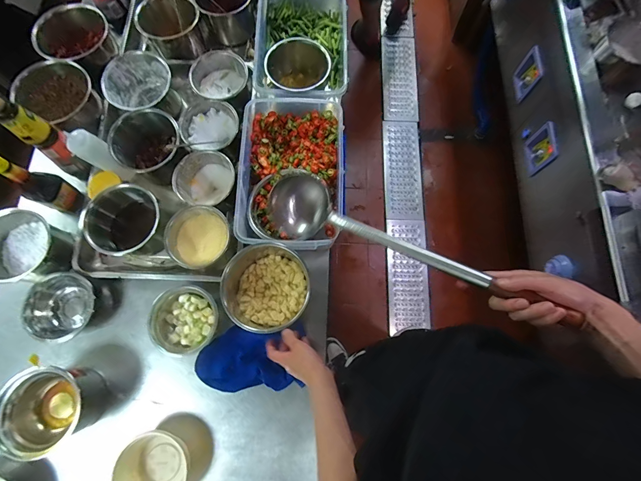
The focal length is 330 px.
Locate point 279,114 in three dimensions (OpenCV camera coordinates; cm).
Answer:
(-10.3, -32.0, 83.0)

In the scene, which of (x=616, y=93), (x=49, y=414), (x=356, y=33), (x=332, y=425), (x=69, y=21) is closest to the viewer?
(x=332, y=425)

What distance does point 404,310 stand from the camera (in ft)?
5.05

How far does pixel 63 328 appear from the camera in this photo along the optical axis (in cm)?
74.7

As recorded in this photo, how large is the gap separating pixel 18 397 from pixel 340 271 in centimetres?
113.4

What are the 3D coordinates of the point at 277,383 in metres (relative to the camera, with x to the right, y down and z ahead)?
(-0.093, 0.307, 0.703)

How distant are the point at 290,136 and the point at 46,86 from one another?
62.3 cm

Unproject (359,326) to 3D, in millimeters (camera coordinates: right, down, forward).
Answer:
(176, 387, 1469)

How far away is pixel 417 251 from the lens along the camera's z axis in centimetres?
52.7

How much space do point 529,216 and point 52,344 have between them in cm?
184.4

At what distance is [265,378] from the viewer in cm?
69.7

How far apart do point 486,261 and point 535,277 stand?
0.91 meters

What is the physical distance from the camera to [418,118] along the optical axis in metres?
1.83

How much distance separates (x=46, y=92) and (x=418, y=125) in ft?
5.26

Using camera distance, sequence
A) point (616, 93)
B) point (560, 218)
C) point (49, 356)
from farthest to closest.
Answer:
point (560, 218)
point (616, 93)
point (49, 356)

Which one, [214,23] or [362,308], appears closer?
[214,23]

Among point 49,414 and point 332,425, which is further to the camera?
point 49,414

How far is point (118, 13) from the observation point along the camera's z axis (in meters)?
0.96

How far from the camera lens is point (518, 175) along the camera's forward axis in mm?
1478

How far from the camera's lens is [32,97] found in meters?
0.81

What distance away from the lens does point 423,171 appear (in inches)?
69.91

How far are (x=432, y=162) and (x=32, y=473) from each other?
1.83 meters

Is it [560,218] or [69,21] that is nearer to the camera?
[69,21]
